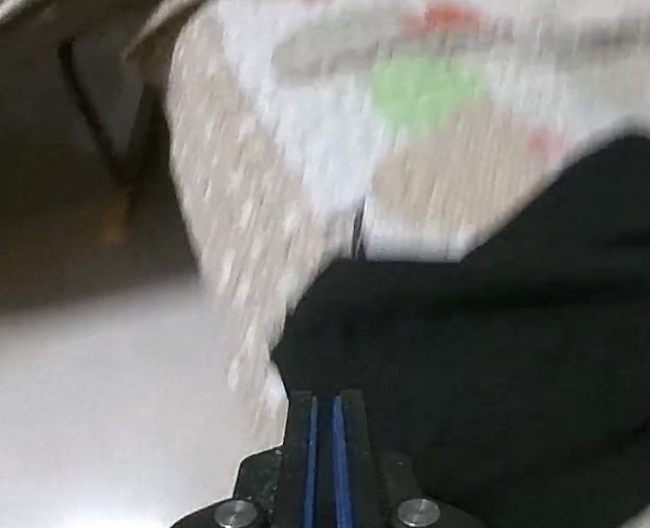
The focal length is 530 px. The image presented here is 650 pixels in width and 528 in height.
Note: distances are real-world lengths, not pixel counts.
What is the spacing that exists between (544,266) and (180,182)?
0.959 ft

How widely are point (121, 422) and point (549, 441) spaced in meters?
0.51

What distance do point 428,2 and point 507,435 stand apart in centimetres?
39.2

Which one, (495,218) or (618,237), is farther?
(495,218)

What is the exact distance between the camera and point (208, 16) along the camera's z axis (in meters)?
0.45

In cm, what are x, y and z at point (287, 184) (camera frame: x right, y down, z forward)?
(-2.3, -5.0, 33.1)

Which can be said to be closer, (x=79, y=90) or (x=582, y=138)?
(x=582, y=138)

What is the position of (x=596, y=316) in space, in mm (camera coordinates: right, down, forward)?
(142, 27, 252)

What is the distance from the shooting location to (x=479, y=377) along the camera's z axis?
0.24 metres

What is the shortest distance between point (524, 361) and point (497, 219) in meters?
0.09

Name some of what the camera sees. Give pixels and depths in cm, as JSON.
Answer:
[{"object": "patterned blanket", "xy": [466, 93], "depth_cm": 36.8}]

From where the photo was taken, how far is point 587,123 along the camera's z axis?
364 millimetres

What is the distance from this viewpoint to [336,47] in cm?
39.8

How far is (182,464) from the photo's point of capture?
553mm

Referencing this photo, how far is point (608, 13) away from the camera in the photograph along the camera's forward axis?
1.387 feet

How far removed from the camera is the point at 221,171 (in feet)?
1.20

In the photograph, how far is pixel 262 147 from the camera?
35.4cm

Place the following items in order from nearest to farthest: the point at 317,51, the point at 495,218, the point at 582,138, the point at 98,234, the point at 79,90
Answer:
the point at 495,218 → the point at 582,138 → the point at 317,51 → the point at 79,90 → the point at 98,234
